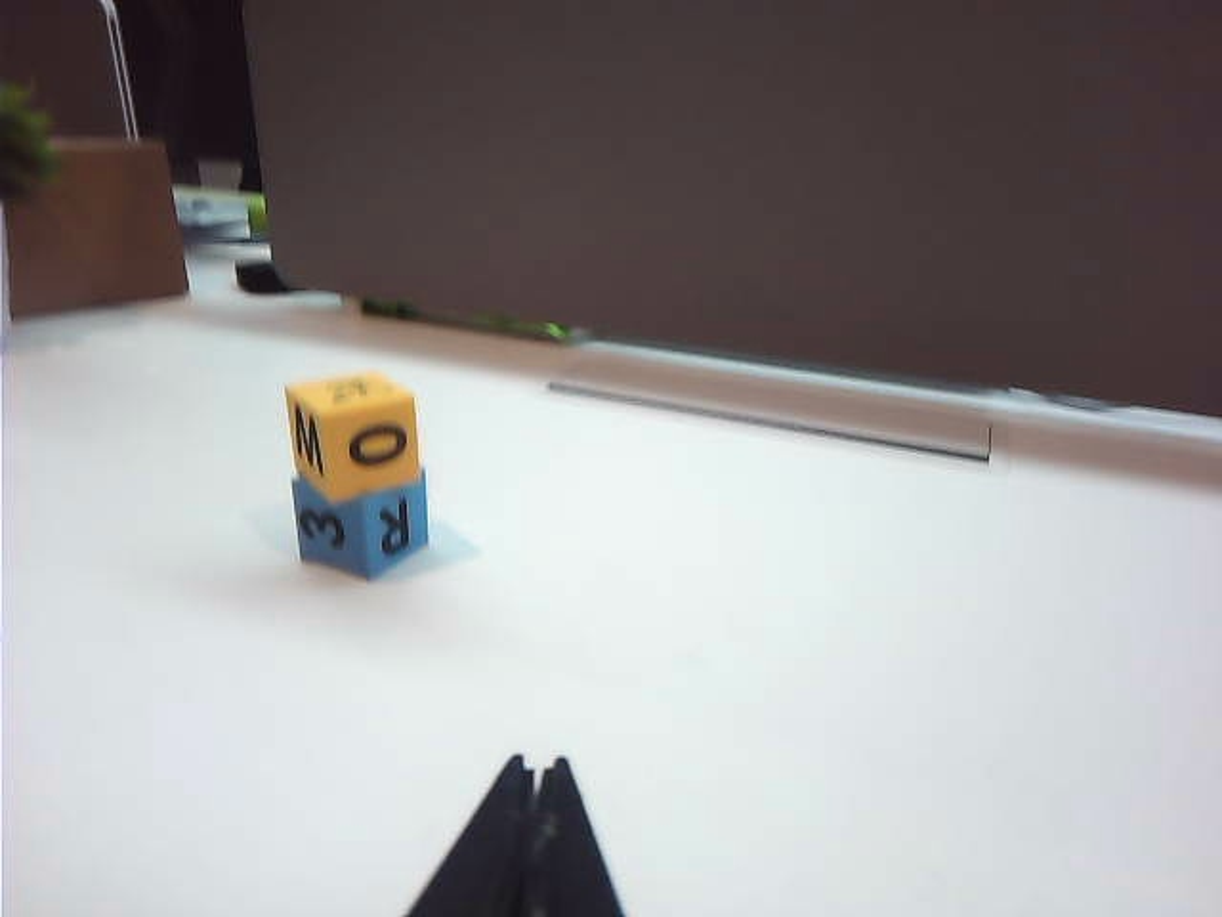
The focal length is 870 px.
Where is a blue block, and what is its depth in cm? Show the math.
Pixel: (363, 535)
Endpoints: (299, 530), (426, 522)
Span in pixels = √((426 - 299)² + (530 - 522)²) = 127 px
True span ≈ 6.8 cm
Distance from the camera = focal length × true span / span in pixels = 870 × 6.8 / 127 = 46.6 cm
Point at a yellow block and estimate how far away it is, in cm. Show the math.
Pixel: (350, 421)
Endpoints: (292, 446), (415, 426)
Span in pixels = √((415 - 292)² + (446 - 426)²) = 125 px
True span ≈ 6.6 cm
Distance from the camera = focal length × true span / span in pixels = 870 × 6.6 / 125 = 45.9 cm
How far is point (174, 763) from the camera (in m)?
0.339
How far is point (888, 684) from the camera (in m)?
0.399
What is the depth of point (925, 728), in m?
0.374
